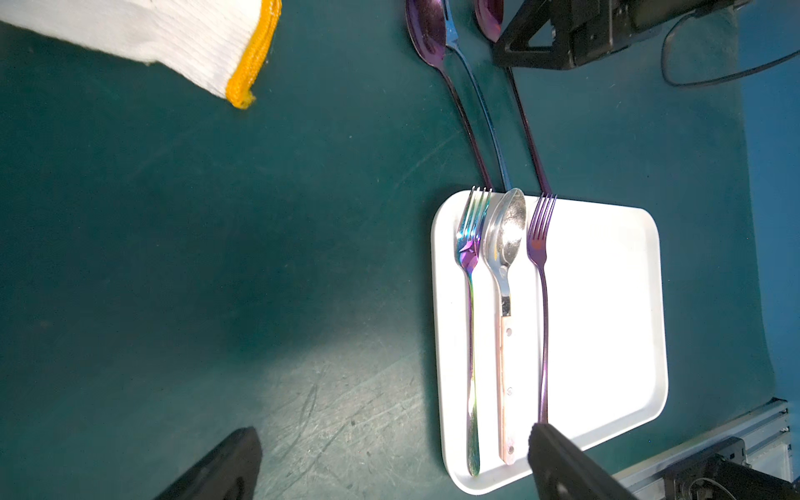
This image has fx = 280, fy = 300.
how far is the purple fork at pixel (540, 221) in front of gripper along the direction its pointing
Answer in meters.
0.173 meters
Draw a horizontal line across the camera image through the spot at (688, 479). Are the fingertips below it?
no
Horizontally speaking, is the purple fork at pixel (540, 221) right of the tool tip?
yes
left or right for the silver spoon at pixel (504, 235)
right
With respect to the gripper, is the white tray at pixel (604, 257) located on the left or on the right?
right
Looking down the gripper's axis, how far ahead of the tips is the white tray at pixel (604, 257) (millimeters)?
208 millimeters
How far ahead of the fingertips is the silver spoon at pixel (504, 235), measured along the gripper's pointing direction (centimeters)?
14.5 centimeters
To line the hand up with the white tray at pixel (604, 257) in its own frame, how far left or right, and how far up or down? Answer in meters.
right by 0.224 meters, down by 0.045 meters
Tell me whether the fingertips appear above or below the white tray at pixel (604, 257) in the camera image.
below
